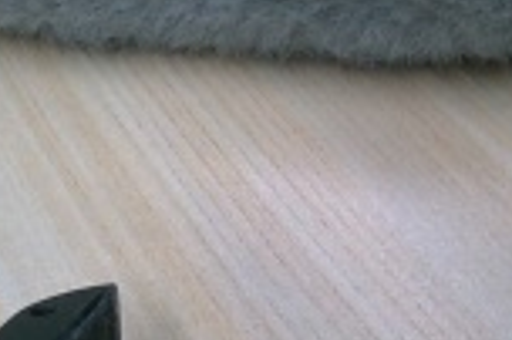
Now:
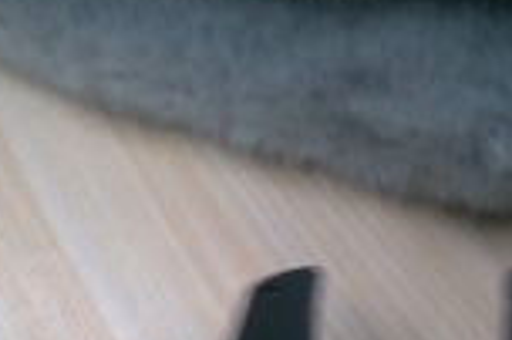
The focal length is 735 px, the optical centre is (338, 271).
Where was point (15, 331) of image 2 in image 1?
out of view
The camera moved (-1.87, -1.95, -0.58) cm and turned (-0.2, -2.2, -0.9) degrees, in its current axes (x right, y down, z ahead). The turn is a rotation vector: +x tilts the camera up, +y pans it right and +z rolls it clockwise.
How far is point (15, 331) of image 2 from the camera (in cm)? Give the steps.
Match in image 1: out of view, so can't triangulate
Depth ≈ 12.8 cm
